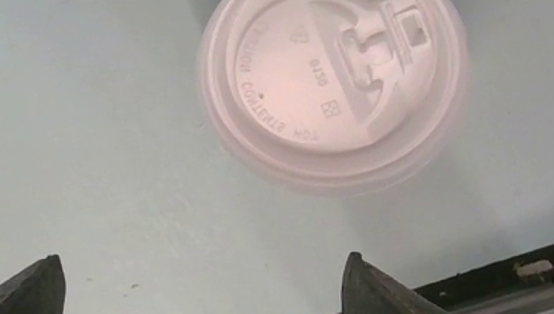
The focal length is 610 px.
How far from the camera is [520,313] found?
0.292m

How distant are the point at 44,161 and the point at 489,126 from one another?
19.8 centimetres

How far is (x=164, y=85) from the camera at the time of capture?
262mm

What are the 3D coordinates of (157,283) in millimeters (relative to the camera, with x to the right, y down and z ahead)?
(-62, 65, 307)

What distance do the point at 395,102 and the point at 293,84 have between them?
0.123 feet

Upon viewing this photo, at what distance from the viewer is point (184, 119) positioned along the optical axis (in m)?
0.267

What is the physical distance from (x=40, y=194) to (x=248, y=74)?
131 millimetres

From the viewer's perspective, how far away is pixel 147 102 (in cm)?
26.6

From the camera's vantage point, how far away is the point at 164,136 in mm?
272

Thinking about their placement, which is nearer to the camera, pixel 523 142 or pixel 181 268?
pixel 523 142

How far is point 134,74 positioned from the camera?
26.1 centimetres

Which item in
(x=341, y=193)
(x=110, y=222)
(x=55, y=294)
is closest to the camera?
(x=55, y=294)

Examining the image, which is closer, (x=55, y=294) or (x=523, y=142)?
(x=55, y=294)

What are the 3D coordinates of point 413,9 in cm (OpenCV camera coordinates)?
(4.4, -4.8, 21.1)

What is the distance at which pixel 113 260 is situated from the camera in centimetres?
30.4

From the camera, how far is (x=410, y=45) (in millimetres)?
219

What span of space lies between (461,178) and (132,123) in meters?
0.144

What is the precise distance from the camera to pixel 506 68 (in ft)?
0.809

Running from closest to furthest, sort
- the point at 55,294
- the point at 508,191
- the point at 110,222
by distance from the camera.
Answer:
the point at 55,294, the point at 508,191, the point at 110,222

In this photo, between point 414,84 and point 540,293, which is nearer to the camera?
point 414,84

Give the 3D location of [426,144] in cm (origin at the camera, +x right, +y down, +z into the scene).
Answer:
(5.4, -0.4, 23.3)

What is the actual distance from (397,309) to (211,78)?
13.6cm

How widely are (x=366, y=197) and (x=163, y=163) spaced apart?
0.304 feet
